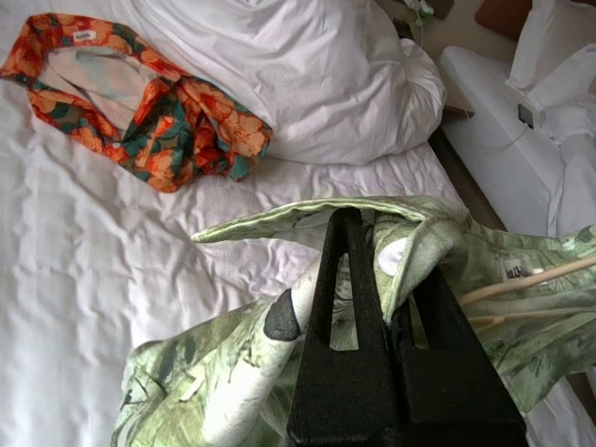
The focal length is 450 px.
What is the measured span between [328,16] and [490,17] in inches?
58.08

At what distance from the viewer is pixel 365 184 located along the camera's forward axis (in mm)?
996

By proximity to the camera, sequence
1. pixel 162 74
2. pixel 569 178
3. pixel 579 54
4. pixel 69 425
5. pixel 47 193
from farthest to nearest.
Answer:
pixel 579 54, pixel 569 178, pixel 162 74, pixel 47 193, pixel 69 425

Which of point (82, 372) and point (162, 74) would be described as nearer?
point (82, 372)

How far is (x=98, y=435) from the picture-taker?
1.621ft

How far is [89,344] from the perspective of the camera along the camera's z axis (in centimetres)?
55.4

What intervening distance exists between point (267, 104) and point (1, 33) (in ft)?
1.612

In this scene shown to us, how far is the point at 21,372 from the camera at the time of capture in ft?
1.664

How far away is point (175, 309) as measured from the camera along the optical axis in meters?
0.624

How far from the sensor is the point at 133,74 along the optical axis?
772 millimetres

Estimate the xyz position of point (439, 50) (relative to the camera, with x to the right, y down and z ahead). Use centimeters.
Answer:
(66.4, -80.6, 203.0)

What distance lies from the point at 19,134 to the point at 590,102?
183.1 centimetres

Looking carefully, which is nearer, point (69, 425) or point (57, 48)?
point (69, 425)

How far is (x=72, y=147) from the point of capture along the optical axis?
2.430 feet

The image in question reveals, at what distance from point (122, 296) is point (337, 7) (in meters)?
0.647

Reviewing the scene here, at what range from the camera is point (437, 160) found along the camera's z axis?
122.0 cm

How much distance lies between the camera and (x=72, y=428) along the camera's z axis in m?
0.488

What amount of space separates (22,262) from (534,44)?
6.646 ft

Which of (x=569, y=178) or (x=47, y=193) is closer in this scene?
(x=47, y=193)

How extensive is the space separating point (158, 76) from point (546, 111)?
1551 millimetres

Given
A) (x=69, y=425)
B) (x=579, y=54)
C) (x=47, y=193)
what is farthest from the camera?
(x=579, y=54)

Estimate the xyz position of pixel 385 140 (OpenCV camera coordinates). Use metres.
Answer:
(0.203, -0.189, 1.000)

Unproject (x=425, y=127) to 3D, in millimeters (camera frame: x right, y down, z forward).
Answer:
(334, -250, 1132)
